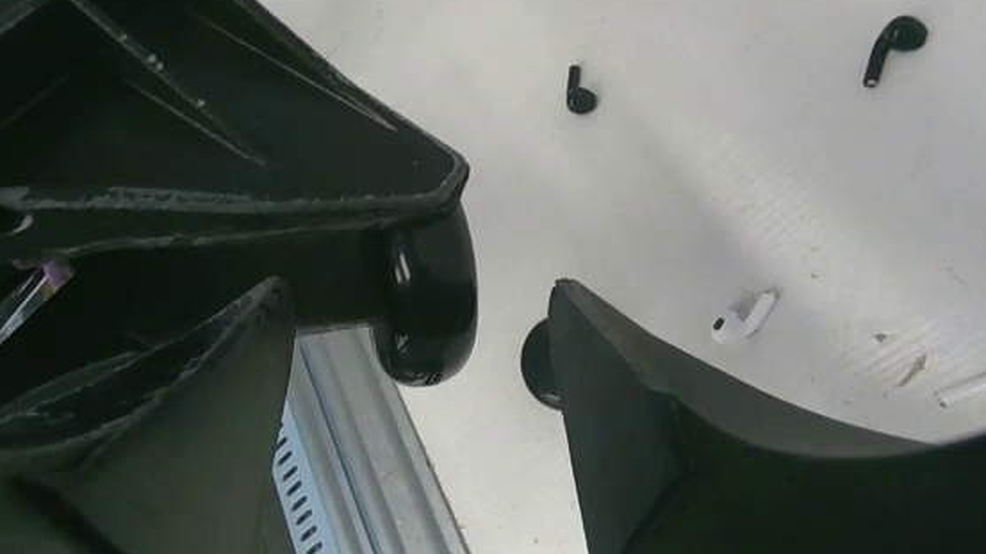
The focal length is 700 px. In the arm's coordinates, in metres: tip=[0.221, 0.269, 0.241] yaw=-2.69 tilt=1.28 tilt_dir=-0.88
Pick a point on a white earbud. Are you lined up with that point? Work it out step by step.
White earbud: pixel (730, 326)
Spot straight below the gripper: (422, 288)
Gap right in the picture ~ 0.004 m
Gap up in the picture ~ 0.015 m (as if seen from straight overhead; perspective puts the point's pixel below the landing spot)
Picture right, in the arm's axes = (cos(yaw), sin(yaw)) = (cos(-2.69), sin(-2.69)) = (-0.900, -0.436)
Picture up, in the arm's axes = (-sin(yaw), cos(yaw)) = (0.436, -0.900)
Move = gap right * picture right + gap up * picture up = 0.004 * (-0.900, -0.436) + 0.015 * (0.436, -0.900) = (0.003, -0.015) m
New position = tip + move = (0.221, 0.269) + (0.003, -0.015) = (0.224, 0.254) m
Length of the move = sqrt(0.003**2 + (-0.015)**2) = 0.015 m
Lined up (within 0.02 m)? 0.015 < 0.02, so yes
